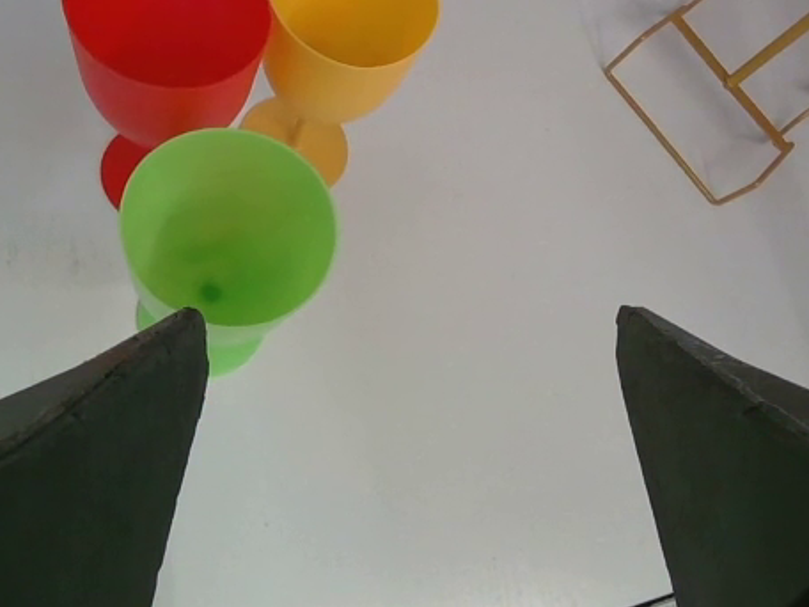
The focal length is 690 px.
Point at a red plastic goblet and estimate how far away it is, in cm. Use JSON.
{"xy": [169, 16], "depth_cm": 33.2}
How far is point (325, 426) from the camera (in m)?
0.418
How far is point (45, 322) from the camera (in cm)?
38.3
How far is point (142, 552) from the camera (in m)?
0.114
